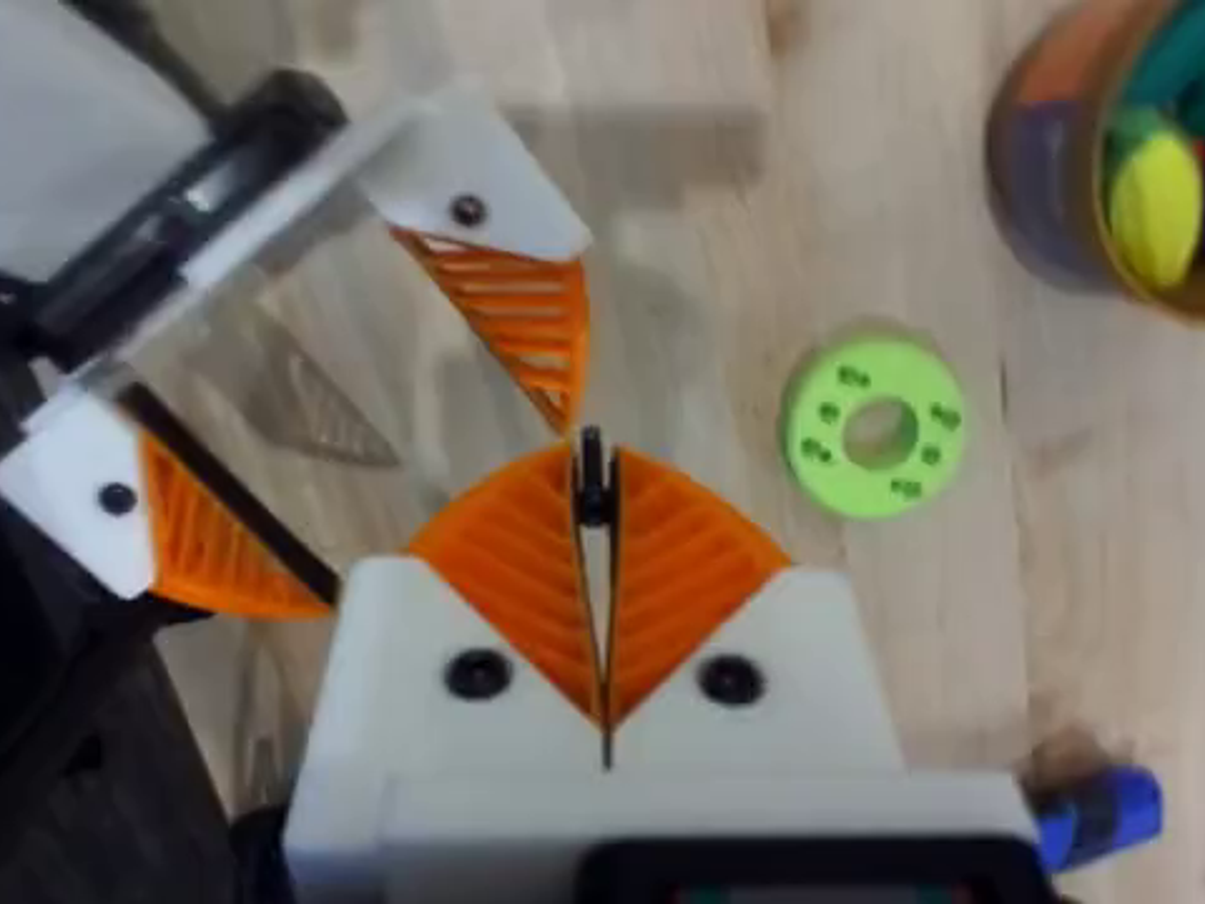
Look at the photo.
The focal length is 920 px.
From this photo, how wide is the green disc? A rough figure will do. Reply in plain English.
The physical width of the green disc comes out to 9 centimetres.
